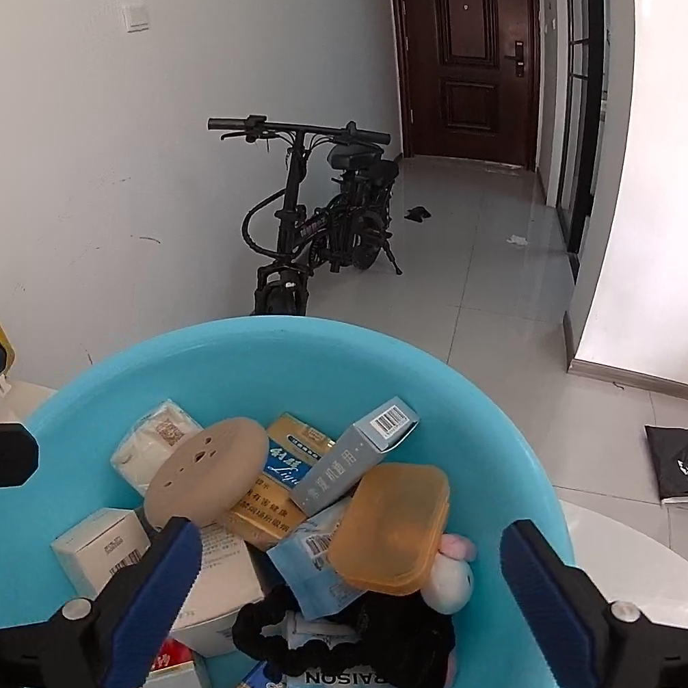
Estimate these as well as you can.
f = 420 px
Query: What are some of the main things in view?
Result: Basin, small boxes, orange plastic case, packets, bike, door
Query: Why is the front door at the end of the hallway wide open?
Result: The door at the end of the hallway is actually closed.
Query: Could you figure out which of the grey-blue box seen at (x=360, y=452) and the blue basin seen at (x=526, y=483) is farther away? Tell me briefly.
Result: The grey-blue box is the farther one.
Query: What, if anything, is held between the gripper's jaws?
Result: The gripper's jaws are apart and are not holding anything.
